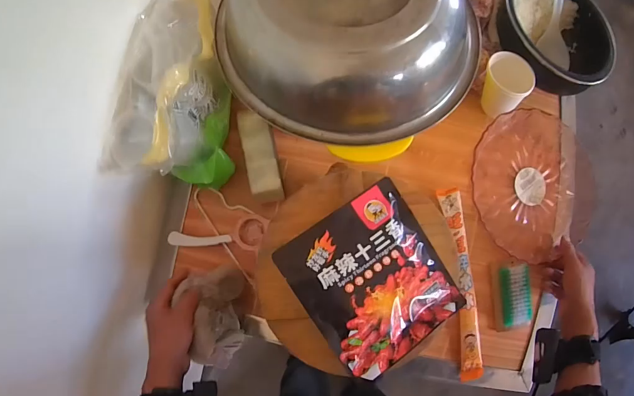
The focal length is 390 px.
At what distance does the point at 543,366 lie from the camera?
405 millimetres

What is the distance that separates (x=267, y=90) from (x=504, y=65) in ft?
1.121

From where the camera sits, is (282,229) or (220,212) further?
(220,212)

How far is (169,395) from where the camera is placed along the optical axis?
0.379 metres

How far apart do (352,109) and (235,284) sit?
0.947ft

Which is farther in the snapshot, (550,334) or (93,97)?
(550,334)

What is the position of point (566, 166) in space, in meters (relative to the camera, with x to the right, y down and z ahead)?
(0.436, -0.059, 0.564)

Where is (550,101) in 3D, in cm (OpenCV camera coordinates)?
(42.3, -17.3, 58.0)

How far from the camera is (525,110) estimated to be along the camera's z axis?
55.7cm

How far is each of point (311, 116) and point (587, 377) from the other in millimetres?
471

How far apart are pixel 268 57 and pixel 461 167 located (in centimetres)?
33.6

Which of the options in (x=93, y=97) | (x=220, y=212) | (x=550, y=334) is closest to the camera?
(x=93, y=97)

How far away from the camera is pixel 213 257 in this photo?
56.7cm

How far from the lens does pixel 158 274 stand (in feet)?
1.987

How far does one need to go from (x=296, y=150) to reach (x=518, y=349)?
1.595 ft

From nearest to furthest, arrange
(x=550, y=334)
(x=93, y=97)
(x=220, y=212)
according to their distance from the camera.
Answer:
1. (x=93, y=97)
2. (x=550, y=334)
3. (x=220, y=212)

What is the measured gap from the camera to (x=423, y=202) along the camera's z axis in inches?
15.43

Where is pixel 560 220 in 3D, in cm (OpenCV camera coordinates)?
(41.9, 3.1, 56.0)

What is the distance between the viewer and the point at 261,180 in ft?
1.798

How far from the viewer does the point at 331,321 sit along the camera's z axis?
1.134 feet

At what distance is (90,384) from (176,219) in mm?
306

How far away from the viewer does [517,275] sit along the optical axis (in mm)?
520
